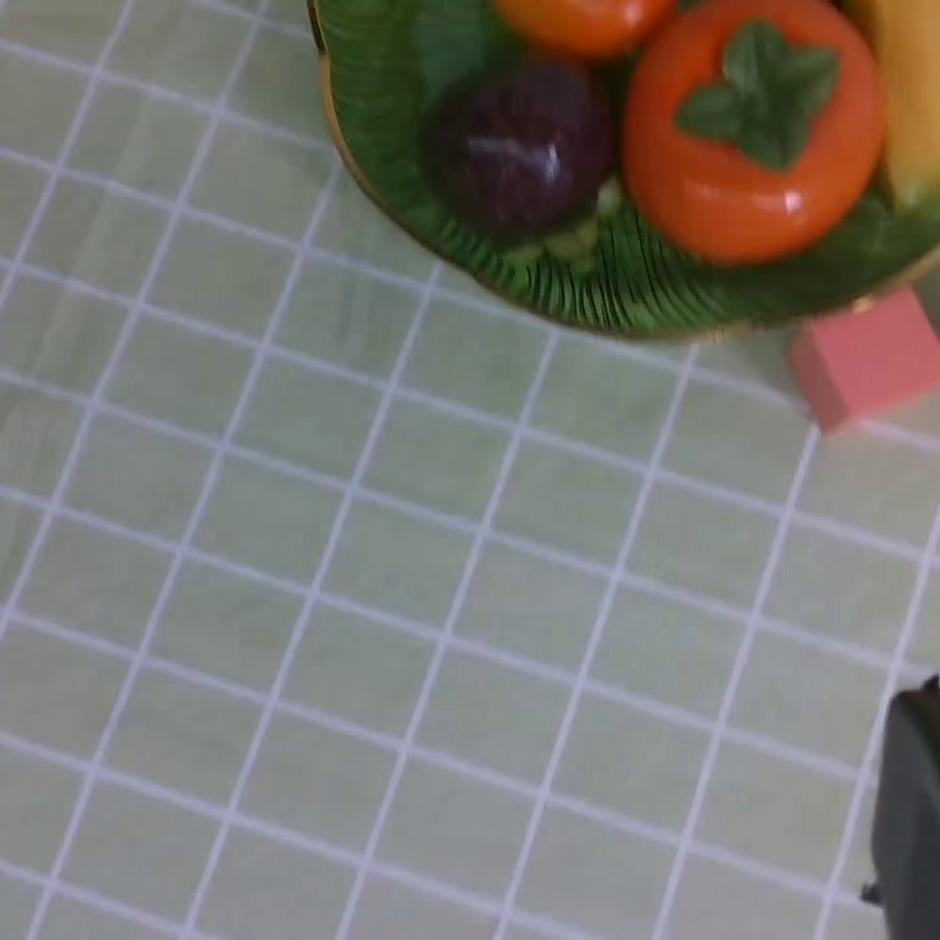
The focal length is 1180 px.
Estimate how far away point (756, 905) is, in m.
0.380
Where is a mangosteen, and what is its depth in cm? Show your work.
Location: (517, 139)
Edges: (437, 184), (611, 116)
Size in pixels = sqrt((611 - 437)^2 + (184 - 116)^2) = 187 px
Physical size ≈ 5.9 cm
Depth = focal length * physical size / size in pixels = 1180 * 5.9 / 187 = 37.2 cm
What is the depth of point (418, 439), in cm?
41.2
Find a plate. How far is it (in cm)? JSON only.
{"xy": [401, 47], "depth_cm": 42.1}
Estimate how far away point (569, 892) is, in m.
0.384
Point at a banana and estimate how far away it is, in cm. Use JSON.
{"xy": [923, 69], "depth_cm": 38.3}
